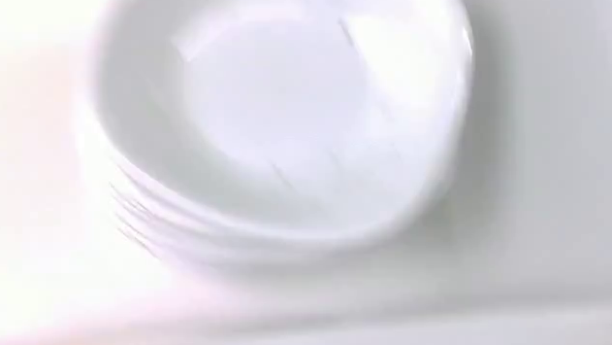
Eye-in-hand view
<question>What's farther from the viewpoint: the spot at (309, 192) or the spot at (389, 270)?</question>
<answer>spot at (389, 270)</answer>
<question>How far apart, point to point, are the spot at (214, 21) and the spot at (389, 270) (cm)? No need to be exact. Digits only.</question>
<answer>13</answer>
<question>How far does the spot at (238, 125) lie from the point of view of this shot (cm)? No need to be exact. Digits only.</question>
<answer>29</answer>
